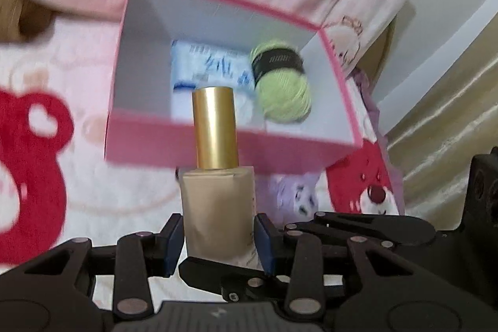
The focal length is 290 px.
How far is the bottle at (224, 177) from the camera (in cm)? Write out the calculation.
Real size ≈ 3.9 cm
Edges: (179, 179), (253, 176)
Size in pixels = √((253 - 179)² + (179 - 176)²) = 74 px
Distance = focal length × real size / size in pixels = 290 × 3.9 / 74 = 15.3 cm
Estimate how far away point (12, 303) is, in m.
0.050
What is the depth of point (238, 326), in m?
0.052
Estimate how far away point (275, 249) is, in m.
0.105
